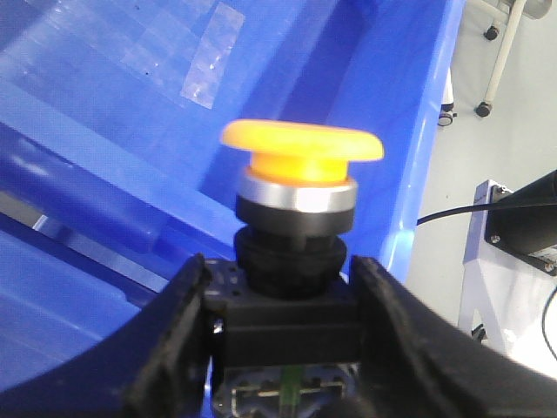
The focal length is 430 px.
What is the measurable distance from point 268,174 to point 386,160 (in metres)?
0.183

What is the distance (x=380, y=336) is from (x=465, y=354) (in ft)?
0.073

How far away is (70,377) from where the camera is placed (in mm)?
65

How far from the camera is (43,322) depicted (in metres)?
0.164

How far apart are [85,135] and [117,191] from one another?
2.5 cm

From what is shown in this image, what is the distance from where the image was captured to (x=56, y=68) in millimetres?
347

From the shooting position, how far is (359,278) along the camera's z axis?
108mm

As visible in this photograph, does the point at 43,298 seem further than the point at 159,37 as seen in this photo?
No

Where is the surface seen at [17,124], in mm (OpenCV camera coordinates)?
(-98, -25, 162)

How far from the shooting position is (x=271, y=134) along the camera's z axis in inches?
3.79

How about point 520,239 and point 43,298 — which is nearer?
point 43,298

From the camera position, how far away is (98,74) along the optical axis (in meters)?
0.363

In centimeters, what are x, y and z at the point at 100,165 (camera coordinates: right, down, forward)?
(-7.0, -0.9, 16.9)

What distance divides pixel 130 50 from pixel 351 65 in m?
0.244

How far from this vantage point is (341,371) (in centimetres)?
10.9

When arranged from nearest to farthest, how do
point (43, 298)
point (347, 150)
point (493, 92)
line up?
point (347, 150) < point (43, 298) < point (493, 92)

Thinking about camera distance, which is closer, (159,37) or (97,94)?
(97,94)

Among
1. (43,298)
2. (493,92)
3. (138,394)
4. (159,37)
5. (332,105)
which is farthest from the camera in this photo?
(493,92)

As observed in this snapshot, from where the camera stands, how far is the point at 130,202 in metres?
0.181

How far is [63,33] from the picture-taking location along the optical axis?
1.188ft

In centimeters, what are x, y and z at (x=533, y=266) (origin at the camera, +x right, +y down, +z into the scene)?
(26.9, 8.2, 45.6)

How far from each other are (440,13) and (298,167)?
290 millimetres

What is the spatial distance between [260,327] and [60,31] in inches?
14.05
